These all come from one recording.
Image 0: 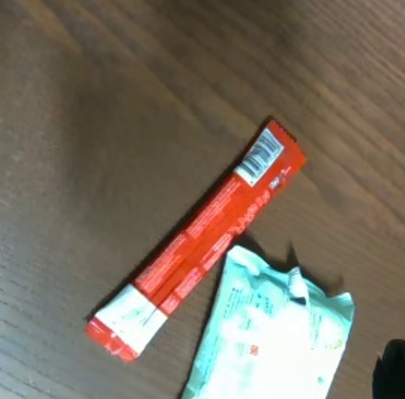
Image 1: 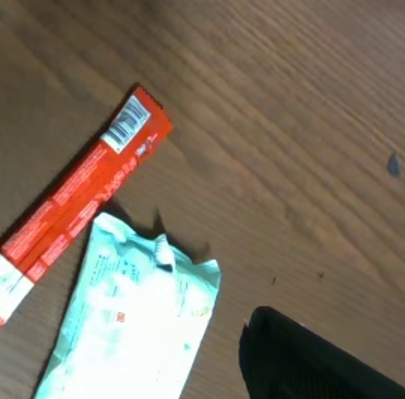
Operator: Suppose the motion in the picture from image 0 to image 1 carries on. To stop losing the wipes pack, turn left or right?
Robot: Left.
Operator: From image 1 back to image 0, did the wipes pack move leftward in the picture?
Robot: No.
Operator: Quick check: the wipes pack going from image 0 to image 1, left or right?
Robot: Left.
